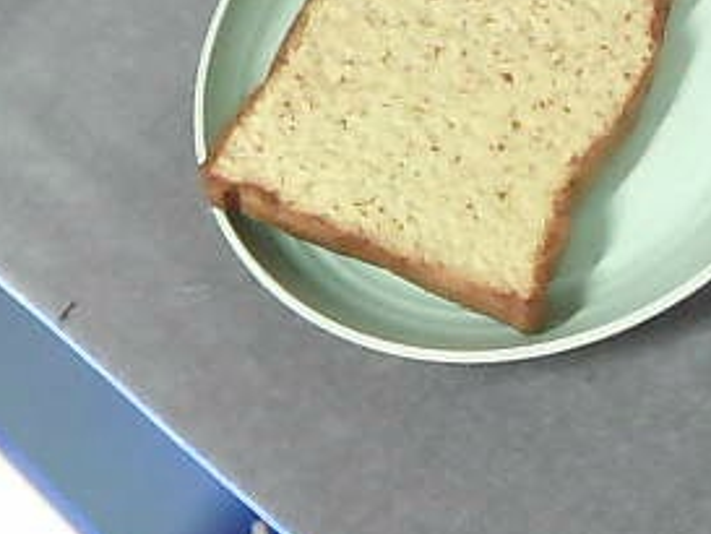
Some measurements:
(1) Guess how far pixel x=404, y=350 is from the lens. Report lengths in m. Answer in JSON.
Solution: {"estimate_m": 0.342}
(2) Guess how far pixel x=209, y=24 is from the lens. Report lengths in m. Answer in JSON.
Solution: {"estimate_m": 0.442}
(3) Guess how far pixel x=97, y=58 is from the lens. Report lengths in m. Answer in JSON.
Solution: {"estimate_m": 0.450}
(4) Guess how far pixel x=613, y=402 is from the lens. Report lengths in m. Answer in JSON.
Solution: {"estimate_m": 0.345}
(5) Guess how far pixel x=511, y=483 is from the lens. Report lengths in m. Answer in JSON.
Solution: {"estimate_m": 0.346}
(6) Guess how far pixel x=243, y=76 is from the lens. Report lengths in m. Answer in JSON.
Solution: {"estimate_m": 0.417}
